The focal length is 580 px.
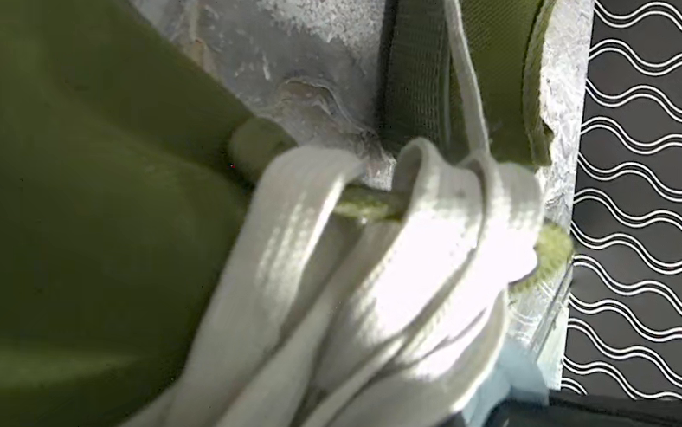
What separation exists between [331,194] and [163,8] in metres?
0.077

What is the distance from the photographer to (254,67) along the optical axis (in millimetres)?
167

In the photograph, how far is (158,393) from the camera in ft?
0.330

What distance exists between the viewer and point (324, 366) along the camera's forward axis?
3.55 inches

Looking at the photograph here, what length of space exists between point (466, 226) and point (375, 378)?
2.4 centimetres

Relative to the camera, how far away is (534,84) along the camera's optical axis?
0.623ft

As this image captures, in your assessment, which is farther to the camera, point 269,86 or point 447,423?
point 269,86

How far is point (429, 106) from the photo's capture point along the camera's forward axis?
0.678 feet

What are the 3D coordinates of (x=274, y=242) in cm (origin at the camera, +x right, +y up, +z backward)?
(-0.9, -0.3, -9.0)

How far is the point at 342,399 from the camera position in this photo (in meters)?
0.089

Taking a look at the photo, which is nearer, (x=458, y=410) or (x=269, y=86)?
(x=458, y=410)

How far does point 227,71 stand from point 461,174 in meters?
0.088

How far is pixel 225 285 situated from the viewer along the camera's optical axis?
0.093 m

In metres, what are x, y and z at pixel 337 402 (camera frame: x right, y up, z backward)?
(0.000, -0.024, -0.088)

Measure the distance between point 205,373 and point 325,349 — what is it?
1.8cm

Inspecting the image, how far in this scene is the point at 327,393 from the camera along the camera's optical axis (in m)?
0.090

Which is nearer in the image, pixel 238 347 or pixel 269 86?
pixel 238 347

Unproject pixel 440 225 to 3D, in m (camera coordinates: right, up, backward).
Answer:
(0.015, -0.001, -0.089)

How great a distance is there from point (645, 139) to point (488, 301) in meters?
0.573

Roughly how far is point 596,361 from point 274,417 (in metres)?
0.716

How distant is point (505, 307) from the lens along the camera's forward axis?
96 mm
